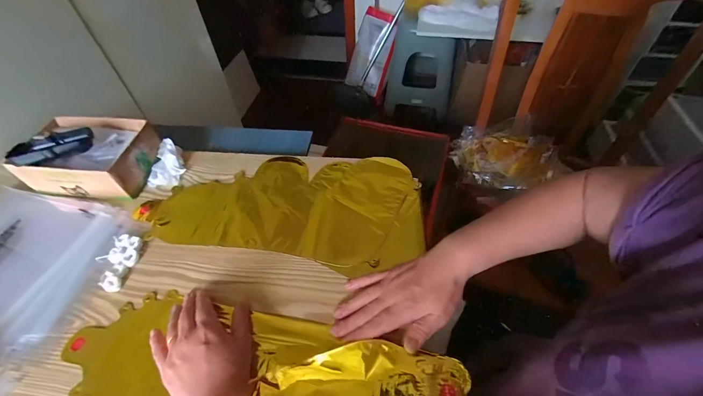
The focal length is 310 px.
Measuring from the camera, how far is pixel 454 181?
2.655 feet

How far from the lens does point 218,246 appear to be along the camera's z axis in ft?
1.49

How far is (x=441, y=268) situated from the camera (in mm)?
352

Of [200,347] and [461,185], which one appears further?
[461,185]

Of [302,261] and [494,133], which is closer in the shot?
[302,261]

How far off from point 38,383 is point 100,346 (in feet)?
0.21

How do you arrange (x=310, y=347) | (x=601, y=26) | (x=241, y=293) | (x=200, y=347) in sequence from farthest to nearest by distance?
(x=601, y=26) → (x=241, y=293) → (x=310, y=347) → (x=200, y=347)

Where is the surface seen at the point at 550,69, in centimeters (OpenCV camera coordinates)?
(56.1, -36.2, 87.2)

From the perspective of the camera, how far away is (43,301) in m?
0.41

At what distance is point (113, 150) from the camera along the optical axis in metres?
0.53

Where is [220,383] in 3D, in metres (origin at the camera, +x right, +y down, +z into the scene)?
(-0.125, 0.176, 0.294)

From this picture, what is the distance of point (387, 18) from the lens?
1.93 meters

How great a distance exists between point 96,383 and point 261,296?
0.638 feet

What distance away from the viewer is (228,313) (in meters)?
0.39

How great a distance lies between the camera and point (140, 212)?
0.50 metres

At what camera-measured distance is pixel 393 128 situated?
1043mm

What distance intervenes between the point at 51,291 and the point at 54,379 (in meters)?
0.13

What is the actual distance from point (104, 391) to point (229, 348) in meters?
0.16

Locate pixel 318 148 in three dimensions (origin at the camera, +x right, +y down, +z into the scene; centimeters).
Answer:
(-12.7, -19.0, 118.1)

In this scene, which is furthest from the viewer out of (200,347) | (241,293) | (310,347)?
(241,293)

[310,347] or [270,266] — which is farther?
[270,266]

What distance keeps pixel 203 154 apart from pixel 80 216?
0.692 ft

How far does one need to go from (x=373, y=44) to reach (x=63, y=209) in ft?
6.62
